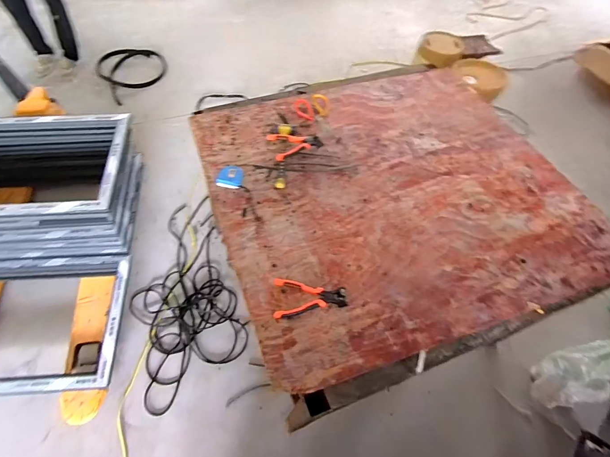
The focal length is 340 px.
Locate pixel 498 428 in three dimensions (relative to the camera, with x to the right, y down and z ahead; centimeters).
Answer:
(78.5, 82.1, 149.1)

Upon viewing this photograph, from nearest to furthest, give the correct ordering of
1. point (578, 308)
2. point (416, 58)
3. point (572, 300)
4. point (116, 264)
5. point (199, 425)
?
point (572, 300) → point (199, 425) → point (116, 264) → point (578, 308) → point (416, 58)

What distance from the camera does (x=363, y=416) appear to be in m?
1.311

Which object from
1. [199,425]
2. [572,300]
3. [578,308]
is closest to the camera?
[572,300]

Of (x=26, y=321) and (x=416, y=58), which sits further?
(x=416, y=58)

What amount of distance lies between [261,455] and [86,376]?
2.297 feet

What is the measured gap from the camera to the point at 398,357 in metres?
0.756

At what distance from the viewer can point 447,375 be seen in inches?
60.51

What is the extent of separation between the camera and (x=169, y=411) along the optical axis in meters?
1.254

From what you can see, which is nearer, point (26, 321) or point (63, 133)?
point (26, 321)

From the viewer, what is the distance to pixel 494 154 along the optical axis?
115.0cm

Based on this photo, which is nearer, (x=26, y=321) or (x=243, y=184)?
(x=243, y=184)

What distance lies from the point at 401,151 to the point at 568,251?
517 millimetres

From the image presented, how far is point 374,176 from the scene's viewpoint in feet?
3.456

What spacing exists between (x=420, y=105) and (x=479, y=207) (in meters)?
0.448

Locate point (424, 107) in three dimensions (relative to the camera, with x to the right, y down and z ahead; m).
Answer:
(0.415, -0.428, 1.259)

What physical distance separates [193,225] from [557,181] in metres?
1.499

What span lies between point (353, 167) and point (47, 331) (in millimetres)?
1472

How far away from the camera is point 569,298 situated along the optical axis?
914 mm

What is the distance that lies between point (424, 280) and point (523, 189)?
45.1cm

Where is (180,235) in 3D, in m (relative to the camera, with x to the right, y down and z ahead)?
(-0.641, 0.035, 1.706)

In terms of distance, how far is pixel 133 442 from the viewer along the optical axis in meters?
1.169

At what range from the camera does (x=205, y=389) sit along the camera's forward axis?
1.322 metres
